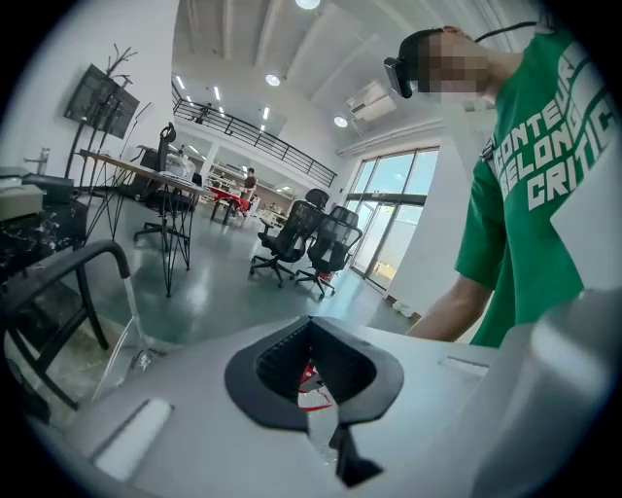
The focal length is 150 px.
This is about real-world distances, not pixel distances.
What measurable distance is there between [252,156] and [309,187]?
274.3cm

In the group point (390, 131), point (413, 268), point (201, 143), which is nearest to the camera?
point (413, 268)

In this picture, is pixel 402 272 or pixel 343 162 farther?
pixel 343 162

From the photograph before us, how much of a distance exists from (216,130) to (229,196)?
12.132 ft

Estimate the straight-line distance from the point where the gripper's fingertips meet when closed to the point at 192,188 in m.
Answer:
0.97

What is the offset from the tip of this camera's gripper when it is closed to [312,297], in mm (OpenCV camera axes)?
(19, 588, 1674)

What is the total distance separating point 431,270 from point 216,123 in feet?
27.26

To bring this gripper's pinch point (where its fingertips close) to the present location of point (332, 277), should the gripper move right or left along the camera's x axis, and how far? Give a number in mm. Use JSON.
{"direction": "right", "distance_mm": 460}

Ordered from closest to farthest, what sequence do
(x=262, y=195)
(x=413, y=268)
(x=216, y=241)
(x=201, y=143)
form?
1. (x=216, y=241)
2. (x=413, y=268)
3. (x=201, y=143)
4. (x=262, y=195)

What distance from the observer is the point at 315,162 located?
6.17 metres

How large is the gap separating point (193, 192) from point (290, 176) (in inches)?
228.52

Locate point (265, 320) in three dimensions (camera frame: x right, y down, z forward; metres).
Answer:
(-0.348, 0.584, 1.054)

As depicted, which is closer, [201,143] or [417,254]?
[417,254]

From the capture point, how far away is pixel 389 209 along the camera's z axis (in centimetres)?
414.2

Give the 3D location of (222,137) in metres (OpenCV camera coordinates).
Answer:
(-3.300, -4.070, 4.263)

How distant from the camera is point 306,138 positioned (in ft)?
18.49

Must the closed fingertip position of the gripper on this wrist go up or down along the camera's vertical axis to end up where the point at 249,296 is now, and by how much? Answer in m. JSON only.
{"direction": "down", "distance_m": 0.406}

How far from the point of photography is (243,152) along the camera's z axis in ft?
15.79

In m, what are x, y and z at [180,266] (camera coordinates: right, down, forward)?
(-1.205, 0.194, 1.094)

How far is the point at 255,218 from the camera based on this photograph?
5921mm

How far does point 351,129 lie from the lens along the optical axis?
5.39 metres

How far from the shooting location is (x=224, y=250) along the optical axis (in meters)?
1.93

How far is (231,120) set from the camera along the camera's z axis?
4.21 metres

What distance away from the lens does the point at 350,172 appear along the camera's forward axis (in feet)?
19.41

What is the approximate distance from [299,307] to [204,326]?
0.91m

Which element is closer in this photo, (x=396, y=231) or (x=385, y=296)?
(x=385, y=296)

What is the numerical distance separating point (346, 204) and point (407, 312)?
4.73 meters
